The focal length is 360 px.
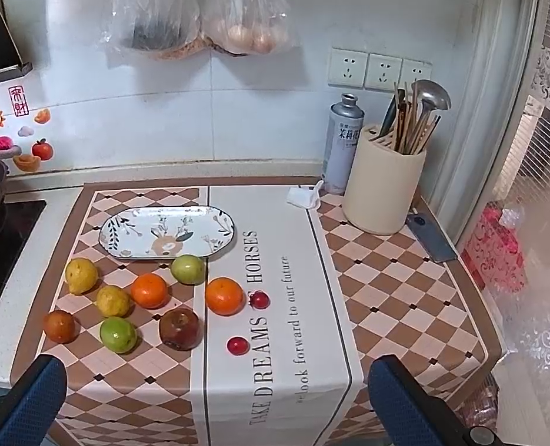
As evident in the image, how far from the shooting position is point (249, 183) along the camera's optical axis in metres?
0.898

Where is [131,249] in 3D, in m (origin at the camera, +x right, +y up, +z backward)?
(-0.282, -0.050, -0.677)

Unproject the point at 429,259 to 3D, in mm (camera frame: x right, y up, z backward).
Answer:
(341, -73, -743)

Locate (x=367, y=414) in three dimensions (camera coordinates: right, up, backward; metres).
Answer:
(0.186, -0.349, -0.595)

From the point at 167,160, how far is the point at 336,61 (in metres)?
0.471

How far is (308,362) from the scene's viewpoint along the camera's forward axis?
535 millimetres

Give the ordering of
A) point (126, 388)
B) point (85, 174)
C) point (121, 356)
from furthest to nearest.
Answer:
point (85, 174) > point (121, 356) > point (126, 388)

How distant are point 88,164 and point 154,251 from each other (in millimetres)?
351

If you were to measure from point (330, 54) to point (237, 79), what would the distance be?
216mm

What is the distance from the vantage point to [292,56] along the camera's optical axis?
0.740 metres

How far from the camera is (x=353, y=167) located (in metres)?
0.768

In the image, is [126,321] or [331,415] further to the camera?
[331,415]

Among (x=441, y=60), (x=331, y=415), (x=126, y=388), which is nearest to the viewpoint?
(x=126, y=388)

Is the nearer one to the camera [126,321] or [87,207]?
[126,321]

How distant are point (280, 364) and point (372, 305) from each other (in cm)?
21.0

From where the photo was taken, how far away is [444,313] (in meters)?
0.632

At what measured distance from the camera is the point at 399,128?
2.256 ft

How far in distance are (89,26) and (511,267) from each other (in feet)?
3.727

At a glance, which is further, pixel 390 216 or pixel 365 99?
pixel 365 99

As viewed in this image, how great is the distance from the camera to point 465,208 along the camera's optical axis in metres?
0.863

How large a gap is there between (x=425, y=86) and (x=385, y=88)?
0.549ft

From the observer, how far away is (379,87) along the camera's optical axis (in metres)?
0.805

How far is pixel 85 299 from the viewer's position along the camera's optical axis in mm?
578
